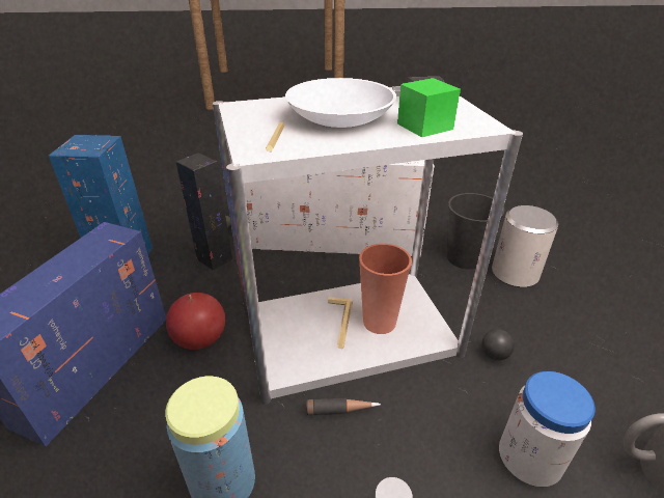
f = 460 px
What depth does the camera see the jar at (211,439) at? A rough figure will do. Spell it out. Thirty-eight centimetres
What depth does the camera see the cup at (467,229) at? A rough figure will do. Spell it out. Seventy-one centimetres
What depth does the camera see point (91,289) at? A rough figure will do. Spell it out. Fifty-two centimetres
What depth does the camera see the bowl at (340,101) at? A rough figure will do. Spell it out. Forty-eight centimetres
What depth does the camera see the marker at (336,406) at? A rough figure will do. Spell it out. Fifty-three centimetres
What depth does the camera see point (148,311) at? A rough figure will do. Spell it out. Sixty-two centimetres
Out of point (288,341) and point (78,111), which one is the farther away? Point (78,111)
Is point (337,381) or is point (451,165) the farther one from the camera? Point (451,165)
